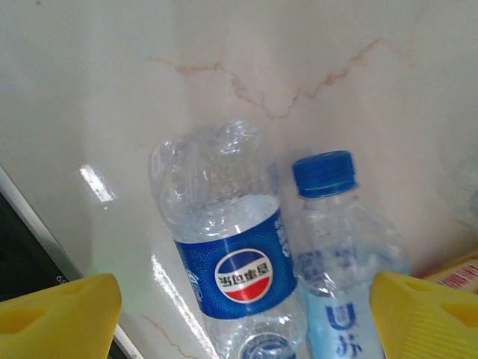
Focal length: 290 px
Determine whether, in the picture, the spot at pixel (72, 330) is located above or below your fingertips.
Below.

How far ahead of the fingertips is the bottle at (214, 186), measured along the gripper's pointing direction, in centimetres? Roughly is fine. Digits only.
4

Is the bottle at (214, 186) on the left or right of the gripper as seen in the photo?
left

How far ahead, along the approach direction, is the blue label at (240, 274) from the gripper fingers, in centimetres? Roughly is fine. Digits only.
3

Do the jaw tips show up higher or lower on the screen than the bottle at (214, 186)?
Lower.

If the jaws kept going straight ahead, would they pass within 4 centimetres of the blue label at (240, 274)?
Yes.

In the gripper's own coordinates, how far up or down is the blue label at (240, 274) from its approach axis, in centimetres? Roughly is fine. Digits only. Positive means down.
2

